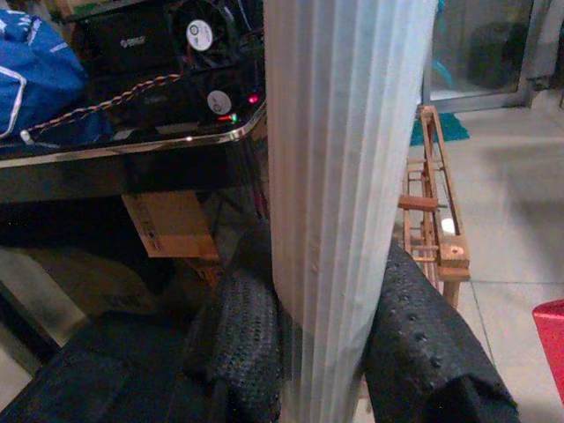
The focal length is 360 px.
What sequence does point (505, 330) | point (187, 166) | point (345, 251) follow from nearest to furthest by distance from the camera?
point (345, 251) → point (187, 166) → point (505, 330)

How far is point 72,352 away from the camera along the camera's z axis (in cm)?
79.0

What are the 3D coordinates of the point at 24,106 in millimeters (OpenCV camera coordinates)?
(-405, -162, 559)

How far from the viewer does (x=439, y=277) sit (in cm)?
49.4

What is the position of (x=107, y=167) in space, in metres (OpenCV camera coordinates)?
(-0.221, -0.052, 0.448)

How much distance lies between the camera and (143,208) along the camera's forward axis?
623 millimetres

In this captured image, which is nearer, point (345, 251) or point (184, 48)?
point (345, 251)

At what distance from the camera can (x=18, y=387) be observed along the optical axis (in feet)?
2.97

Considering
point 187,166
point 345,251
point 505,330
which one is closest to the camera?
point 345,251

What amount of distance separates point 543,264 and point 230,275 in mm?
1220

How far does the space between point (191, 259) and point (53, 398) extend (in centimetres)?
37.9

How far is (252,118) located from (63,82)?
1.339 ft

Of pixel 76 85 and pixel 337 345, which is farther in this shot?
pixel 76 85

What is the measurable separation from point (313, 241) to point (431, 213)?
58.0 centimetres

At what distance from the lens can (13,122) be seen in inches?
21.63

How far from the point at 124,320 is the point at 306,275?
89.6 centimetres

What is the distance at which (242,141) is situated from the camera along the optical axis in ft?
1.34

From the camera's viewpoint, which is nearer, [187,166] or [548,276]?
[187,166]

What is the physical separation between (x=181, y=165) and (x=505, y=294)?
0.95 m

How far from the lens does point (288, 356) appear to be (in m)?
0.07

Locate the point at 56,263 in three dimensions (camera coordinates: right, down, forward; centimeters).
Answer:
(-57.6, 14.0, 90.8)

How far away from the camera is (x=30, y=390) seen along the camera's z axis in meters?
0.73

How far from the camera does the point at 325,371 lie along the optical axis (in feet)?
0.24
